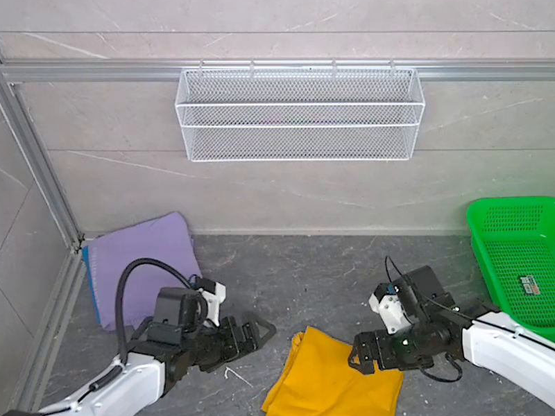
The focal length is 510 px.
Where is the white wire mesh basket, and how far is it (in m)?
(214, 125), 0.898 m
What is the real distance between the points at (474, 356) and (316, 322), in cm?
46.8
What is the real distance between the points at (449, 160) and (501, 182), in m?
0.144
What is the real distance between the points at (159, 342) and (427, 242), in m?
0.742
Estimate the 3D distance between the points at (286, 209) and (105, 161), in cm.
41.9
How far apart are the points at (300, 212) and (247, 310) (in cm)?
28.5
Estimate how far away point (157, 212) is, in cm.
120.9
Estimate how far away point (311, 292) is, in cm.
112.1
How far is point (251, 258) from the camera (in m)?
1.189
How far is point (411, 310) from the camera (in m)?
0.746
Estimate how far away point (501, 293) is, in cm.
100.3
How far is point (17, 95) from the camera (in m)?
0.973
